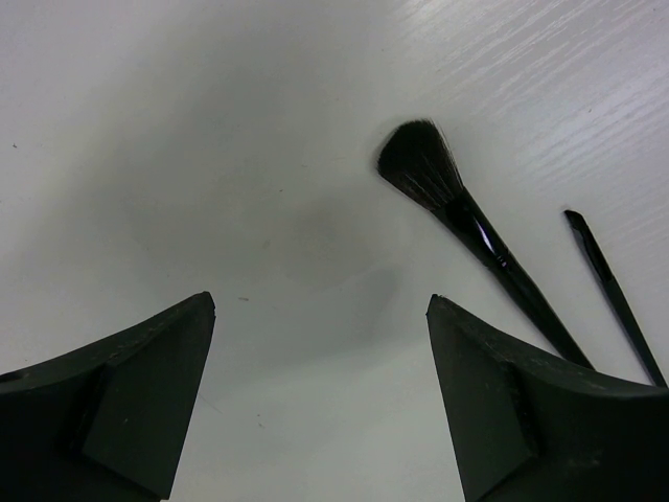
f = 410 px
Of point (282, 145) and point (167, 270), which sits deeper in the scene?
point (167, 270)
Looking at this photo, what's the depth of point (246, 165)? No need to be exact. Say it as you would aloud.
one hundred fifty-seven millimetres
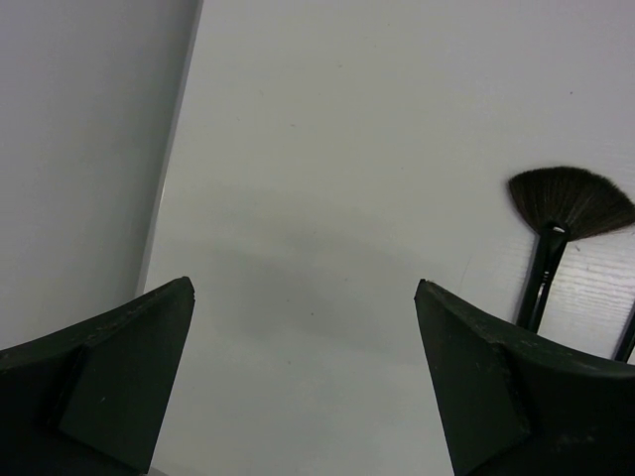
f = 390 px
Of point (343, 425) and point (135, 216), which sits deeper in the scene?
point (135, 216)
Looking at this photo, what's the depth of point (485, 206)? No need to be exact. Say it as you would aloud.
two hundred eighty-three millimetres
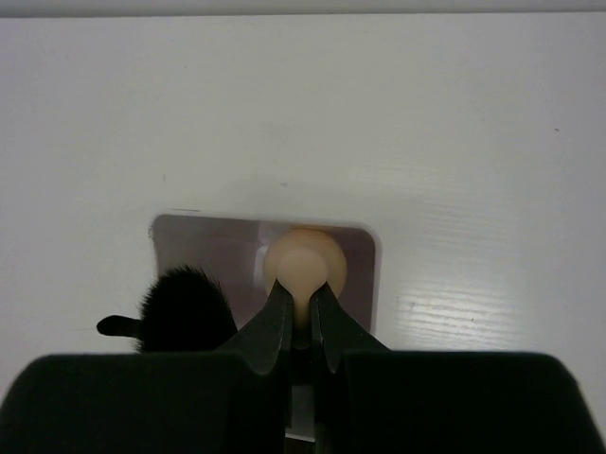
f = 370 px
Of point (84, 403) and point (243, 72), which sits deeper in the scene?
point (243, 72)
Looking at this photo, what's the depth of point (527, 62)? No need to be exact. Say it as you would aloud.
two hundred sixty-two millimetres
